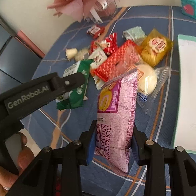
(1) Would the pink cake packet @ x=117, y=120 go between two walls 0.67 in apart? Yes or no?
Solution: no
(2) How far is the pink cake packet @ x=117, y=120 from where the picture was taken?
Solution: 8.3 cm
